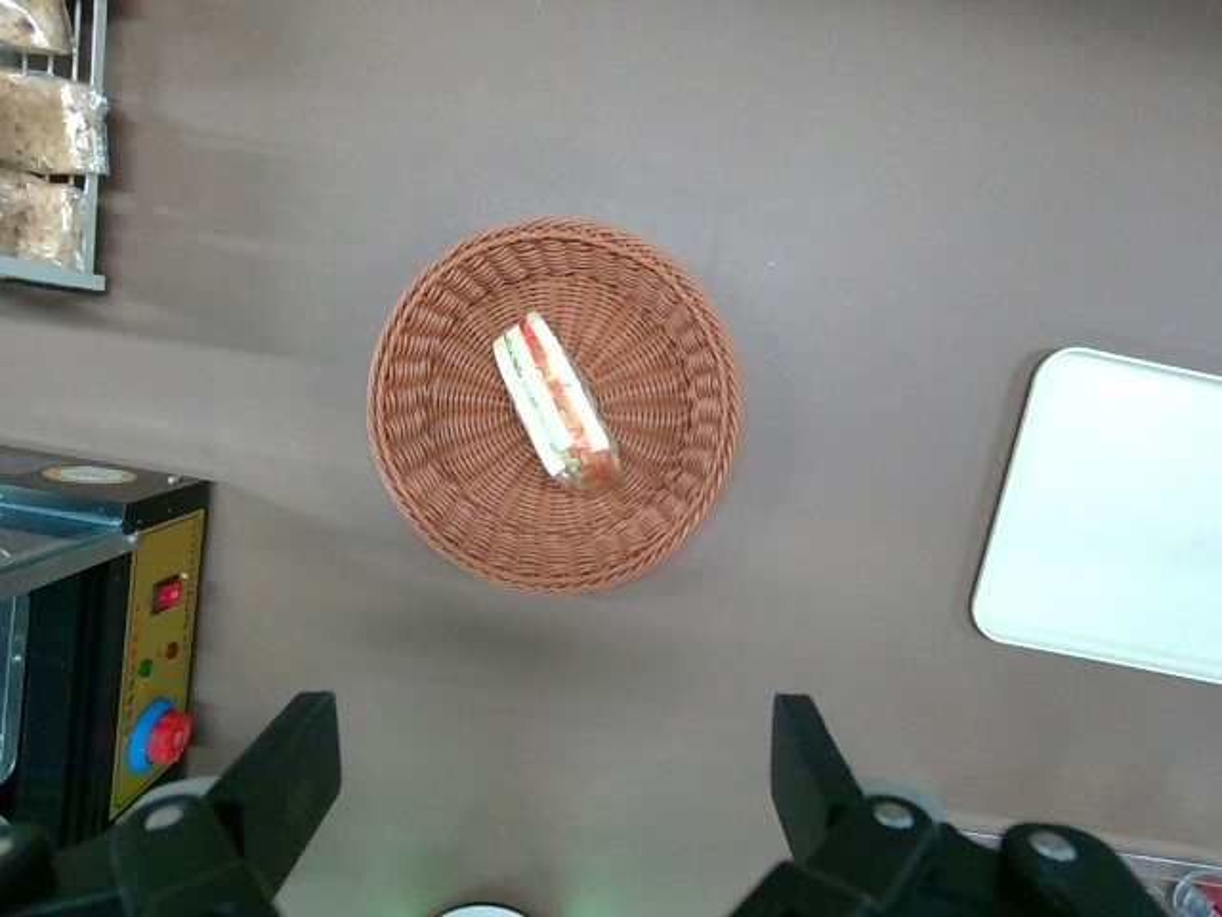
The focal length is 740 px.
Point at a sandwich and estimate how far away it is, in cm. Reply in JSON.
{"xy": [554, 405], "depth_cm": 53.2}
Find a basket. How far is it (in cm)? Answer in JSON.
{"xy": [440, 459], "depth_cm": 62.2}
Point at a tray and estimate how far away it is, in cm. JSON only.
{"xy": [1127, 516], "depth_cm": 64.7}
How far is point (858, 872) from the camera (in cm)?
9.1
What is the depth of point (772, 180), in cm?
60.8
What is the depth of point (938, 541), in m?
0.650
